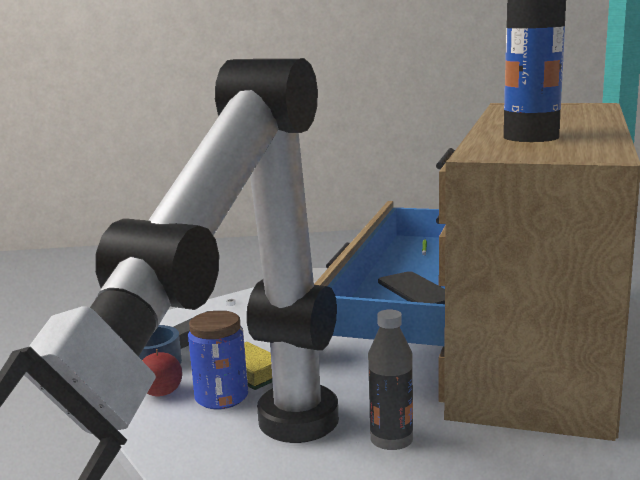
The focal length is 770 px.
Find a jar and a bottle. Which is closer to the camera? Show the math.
Jar: at (218, 359), depth ≈ 107.6 cm
Bottle: at (390, 384), depth ≈ 95.9 cm
Depths: 95.9 < 107.6
Closer: bottle
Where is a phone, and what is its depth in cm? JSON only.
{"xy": [413, 288], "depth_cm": 122.3}
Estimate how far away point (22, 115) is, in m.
3.979
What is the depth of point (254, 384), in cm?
115.2
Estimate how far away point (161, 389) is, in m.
1.124
